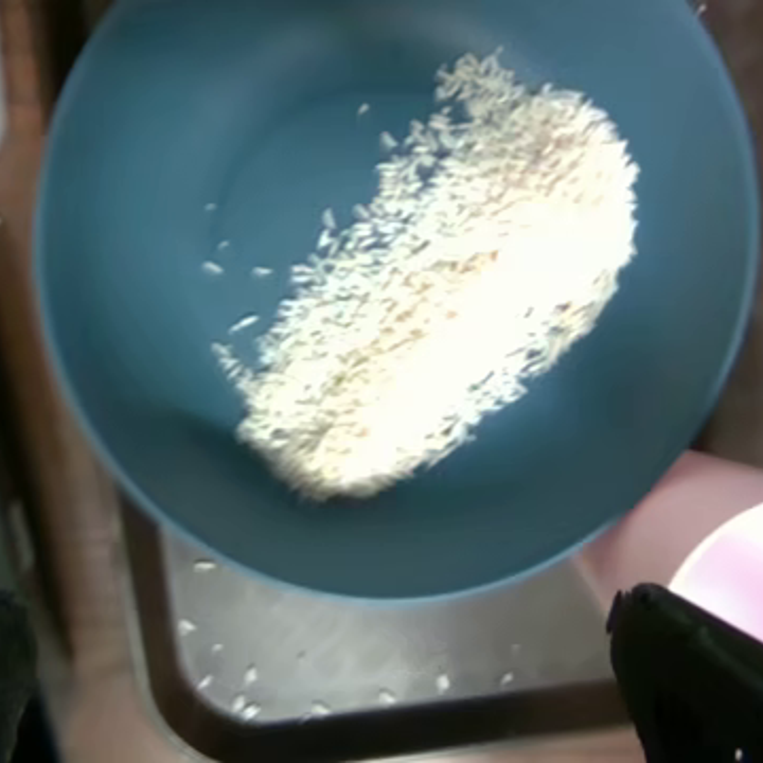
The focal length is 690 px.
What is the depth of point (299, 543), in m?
0.22
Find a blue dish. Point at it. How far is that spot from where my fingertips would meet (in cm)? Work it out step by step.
Where the fingertips would meet: pixel (309, 626), depth ≈ 9.5 cm
Blue dish: pixel (219, 85), depth ≈ 20.2 cm
Forward = object depth − fingertip depth = 20.2 − 9.5 = 10.7 cm
Right of the fingertips ≈ -2.8 cm
Down from the fingertips ≈ -12.1 cm
Distance = √(forward² + right² + down²) = √(10.7² + (-2.8)² + (-12.1)²) = 16.4 cm
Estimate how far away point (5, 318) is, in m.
0.23
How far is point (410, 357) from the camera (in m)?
0.23
